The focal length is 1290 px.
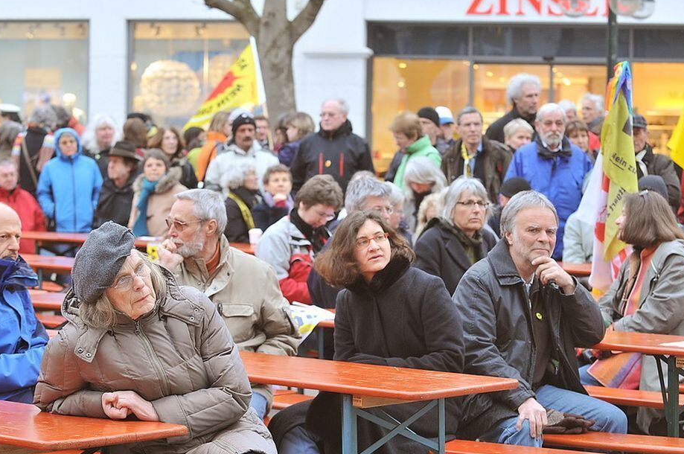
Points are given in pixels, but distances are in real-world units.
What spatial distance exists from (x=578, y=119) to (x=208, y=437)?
8.90 meters

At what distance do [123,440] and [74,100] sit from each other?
1852 cm

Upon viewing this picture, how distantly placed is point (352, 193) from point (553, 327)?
2.77m

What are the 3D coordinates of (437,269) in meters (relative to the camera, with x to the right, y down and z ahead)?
(0.61, 0.27, 8.25)

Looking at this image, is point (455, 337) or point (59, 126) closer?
point (455, 337)

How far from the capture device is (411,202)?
35.5 feet

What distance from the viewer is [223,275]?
688 cm

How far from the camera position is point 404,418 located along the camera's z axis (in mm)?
6132

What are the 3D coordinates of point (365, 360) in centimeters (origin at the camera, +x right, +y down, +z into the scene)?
(12, 66, 636)

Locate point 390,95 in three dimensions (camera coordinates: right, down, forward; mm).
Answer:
(818, -2222, 21834)

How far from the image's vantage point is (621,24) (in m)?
21.2

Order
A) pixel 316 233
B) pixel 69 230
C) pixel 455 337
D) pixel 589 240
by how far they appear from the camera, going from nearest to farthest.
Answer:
pixel 455 337 < pixel 316 233 < pixel 589 240 < pixel 69 230

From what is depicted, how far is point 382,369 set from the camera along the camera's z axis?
6.03 meters

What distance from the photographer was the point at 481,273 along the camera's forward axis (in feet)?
21.3

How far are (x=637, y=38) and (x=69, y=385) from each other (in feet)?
58.3

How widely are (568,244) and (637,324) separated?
10.9 ft

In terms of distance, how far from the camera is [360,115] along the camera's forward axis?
2125 centimetres

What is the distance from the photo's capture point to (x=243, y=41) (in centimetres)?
2224

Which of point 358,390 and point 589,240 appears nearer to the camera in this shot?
point 358,390

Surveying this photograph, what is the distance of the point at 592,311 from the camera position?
651cm

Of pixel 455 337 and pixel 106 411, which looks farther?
pixel 455 337

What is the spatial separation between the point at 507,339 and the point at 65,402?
7.70 feet

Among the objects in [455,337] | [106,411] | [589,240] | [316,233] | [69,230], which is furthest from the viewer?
[69,230]
